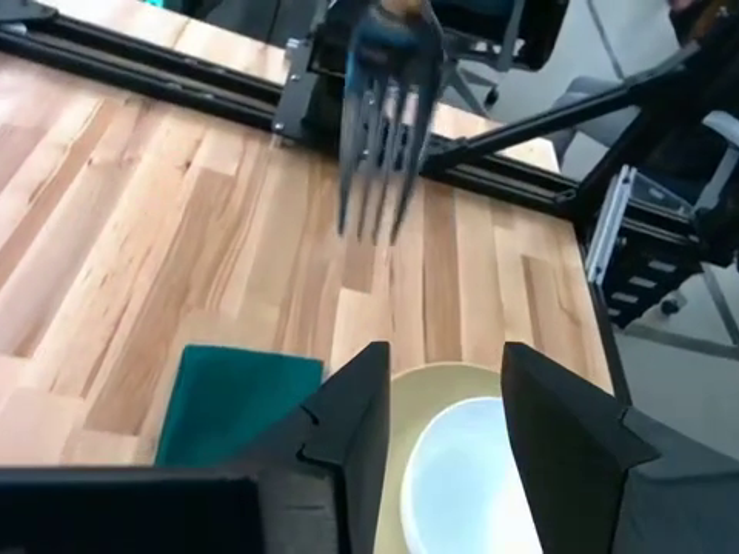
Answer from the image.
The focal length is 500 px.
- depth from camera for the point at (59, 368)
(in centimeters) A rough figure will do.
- 39cm
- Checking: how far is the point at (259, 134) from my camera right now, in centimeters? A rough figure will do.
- 61cm
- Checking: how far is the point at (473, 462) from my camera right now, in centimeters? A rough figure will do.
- 42cm
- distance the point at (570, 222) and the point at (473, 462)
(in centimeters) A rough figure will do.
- 41cm
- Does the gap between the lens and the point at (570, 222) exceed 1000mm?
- nope
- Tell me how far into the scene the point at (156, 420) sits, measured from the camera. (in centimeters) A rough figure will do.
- 39cm
